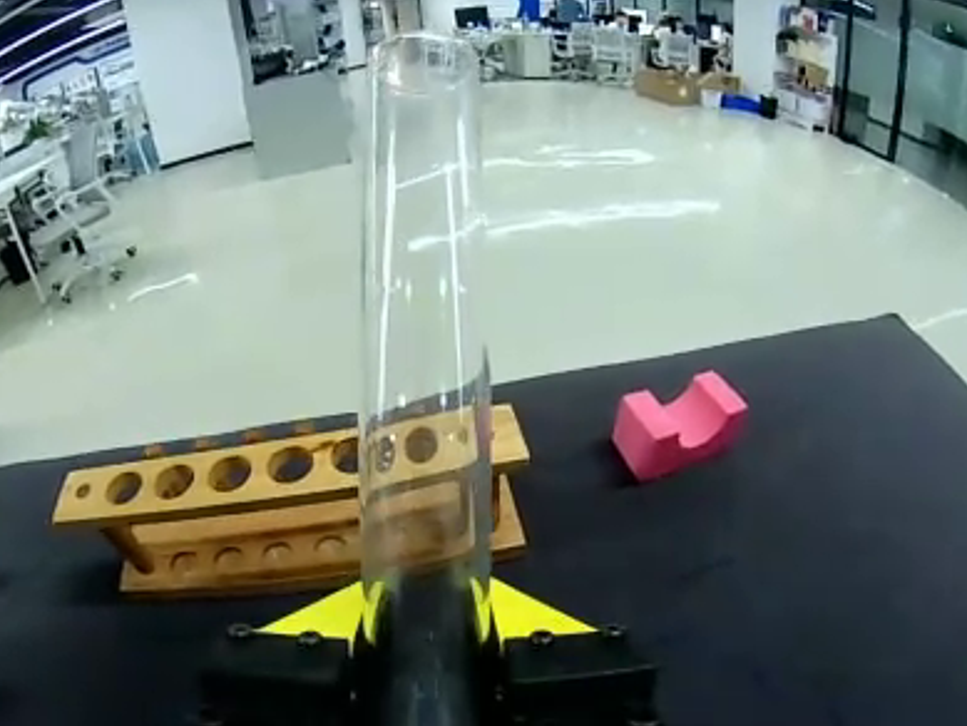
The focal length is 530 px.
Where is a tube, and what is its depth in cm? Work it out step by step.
Pixel: (428, 376)
Opposite edges: (362, 498), (491, 495)
Span in the image = √((491 − 362)² + (498 − 495)²) = 129 px
Physical span ≈ 2.4 cm
Distance from the camera = focal length × physical span ÷ span in the image = 530 × 2.4 ÷ 129 = 9.9 cm
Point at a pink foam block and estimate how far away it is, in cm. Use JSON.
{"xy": [659, 438], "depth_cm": 28.7}
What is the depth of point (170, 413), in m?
1.640
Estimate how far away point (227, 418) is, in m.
1.611
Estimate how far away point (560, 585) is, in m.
0.261
